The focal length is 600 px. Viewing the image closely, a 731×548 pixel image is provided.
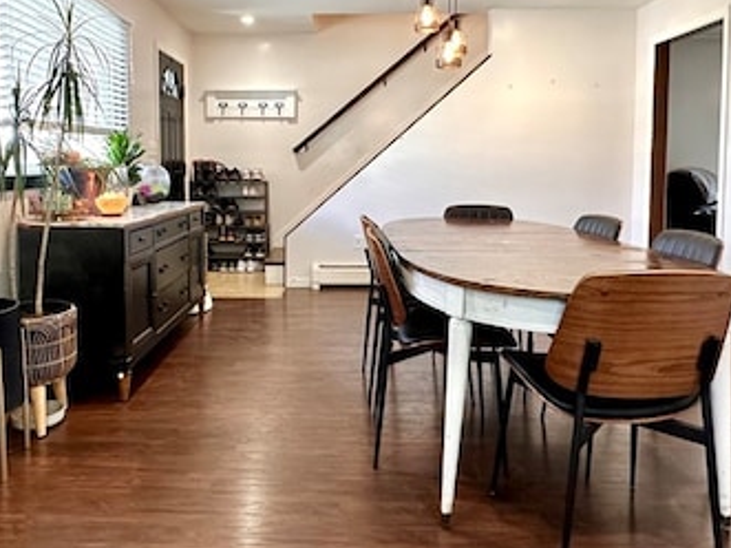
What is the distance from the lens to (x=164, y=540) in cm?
195

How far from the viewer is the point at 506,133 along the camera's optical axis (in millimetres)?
5619

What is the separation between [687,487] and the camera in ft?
7.82

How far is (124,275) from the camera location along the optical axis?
9.64ft

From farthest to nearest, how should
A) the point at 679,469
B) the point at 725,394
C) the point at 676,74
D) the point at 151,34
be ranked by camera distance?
the point at 676,74 → the point at 151,34 → the point at 679,469 → the point at 725,394

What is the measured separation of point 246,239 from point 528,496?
504 centimetres

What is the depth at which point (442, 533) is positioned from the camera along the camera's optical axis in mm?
2034

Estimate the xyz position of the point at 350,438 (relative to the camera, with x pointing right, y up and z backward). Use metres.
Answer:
(-0.08, -0.69, -2.67)

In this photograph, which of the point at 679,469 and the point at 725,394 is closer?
the point at 725,394

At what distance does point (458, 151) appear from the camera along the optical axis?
5.62m

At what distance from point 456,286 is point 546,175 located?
414 cm

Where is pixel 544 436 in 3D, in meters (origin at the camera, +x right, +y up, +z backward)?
(0.78, -0.69, -2.78)

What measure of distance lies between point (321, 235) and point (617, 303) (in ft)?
13.8

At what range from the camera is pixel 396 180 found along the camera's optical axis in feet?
18.5

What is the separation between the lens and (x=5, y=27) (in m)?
2.75

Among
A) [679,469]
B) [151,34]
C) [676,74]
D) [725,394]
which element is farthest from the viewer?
[676,74]

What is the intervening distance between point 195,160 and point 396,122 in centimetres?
241

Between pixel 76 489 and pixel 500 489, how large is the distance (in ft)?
5.04

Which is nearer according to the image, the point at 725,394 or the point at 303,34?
the point at 725,394

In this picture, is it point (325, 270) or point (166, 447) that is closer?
point (166, 447)

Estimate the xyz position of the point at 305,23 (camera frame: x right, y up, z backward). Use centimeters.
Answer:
(-64, 269, -610)

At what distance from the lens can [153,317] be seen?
11.1 ft

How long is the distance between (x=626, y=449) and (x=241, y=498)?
1.61m
